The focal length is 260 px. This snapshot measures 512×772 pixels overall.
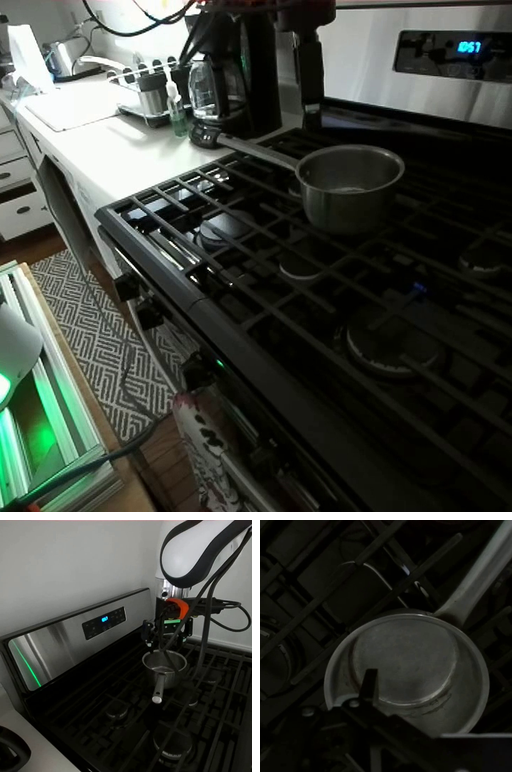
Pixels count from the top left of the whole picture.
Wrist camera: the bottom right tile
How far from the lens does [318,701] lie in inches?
14.08

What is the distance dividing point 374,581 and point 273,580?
0.111m

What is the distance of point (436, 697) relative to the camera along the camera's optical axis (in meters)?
0.324

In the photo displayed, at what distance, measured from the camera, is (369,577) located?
29.6 cm

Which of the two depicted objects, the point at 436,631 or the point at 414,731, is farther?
the point at 436,631

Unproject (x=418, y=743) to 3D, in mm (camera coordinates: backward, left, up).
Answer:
(-83, -10, -32)

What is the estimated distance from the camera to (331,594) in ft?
0.958

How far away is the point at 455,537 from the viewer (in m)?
0.261

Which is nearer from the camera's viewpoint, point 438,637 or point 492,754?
point 492,754

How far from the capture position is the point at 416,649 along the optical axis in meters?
0.305

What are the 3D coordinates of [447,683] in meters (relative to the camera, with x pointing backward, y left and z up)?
(-0.318, -0.077, -0.047)

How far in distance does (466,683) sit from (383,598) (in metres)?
0.134

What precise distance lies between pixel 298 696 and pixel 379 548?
224 mm

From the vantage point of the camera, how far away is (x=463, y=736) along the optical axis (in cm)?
9.6

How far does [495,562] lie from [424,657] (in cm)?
15.0

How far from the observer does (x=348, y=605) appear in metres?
0.308

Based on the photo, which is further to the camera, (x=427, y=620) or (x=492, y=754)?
(x=427, y=620)
